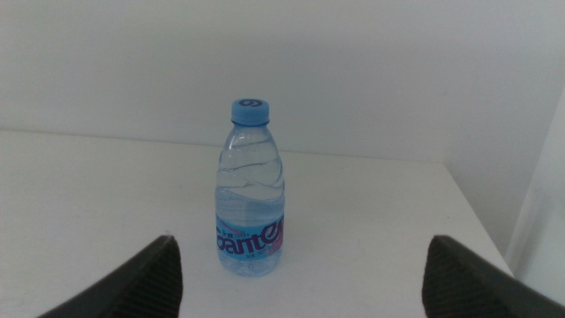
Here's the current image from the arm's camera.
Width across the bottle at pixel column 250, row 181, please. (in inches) The breadth of the bottle at pixel column 250, row 181 is about 2.4 inches.
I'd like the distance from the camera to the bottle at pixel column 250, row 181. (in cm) The estimated depth of the bottle at pixel column 250, row 181 from the camera is 33.5 centimeters.
